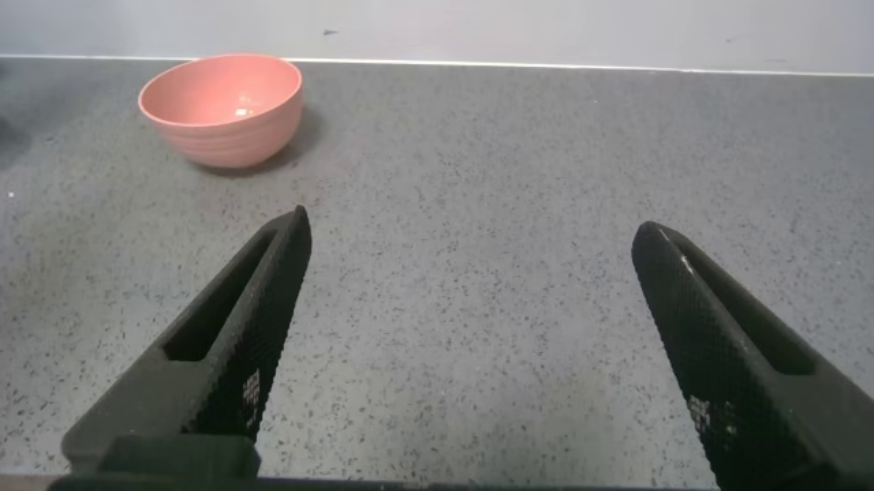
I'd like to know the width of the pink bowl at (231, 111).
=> 5.4 inches
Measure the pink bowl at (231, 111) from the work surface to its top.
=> 2.8 inches
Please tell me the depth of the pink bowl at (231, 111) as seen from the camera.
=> 18.5 inches
